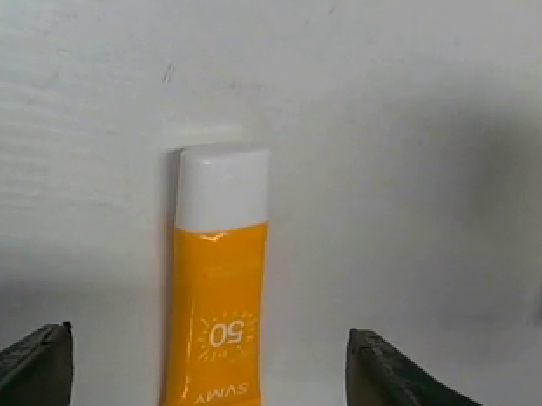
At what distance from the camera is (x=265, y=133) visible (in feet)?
0.854

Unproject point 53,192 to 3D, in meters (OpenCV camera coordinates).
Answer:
(-0.071, -0.003, 0.221)

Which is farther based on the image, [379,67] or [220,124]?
[379,67]

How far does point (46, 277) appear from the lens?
228mm

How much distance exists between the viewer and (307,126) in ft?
0.887

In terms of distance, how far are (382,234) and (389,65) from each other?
7.4 centimetres

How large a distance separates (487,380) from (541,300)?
5.5 cm

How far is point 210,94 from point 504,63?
0.495ft

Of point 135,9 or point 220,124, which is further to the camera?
point 220,124

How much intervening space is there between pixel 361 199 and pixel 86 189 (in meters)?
0.123

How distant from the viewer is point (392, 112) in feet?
0.961

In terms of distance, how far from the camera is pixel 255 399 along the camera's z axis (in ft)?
0.932

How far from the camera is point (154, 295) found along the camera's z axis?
0.253 metres

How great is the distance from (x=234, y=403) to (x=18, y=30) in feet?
0.543

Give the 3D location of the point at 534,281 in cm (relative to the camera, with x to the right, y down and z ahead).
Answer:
(14.6, 4.4, 38.6)

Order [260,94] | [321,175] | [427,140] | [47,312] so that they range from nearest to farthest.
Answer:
[47,312] → [260,94] → [321,175] → [427,140]

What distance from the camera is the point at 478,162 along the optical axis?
1.088ft

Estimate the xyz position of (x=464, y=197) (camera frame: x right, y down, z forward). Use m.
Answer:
(0.092, -0.002, 0.333)

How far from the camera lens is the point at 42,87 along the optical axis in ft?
0.691

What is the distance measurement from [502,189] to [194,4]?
19.1 centimetres

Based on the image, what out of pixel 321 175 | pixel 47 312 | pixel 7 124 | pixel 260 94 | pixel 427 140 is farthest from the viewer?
pixel 427 140

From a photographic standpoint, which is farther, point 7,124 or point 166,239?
point 166,239

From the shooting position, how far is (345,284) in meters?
0.307
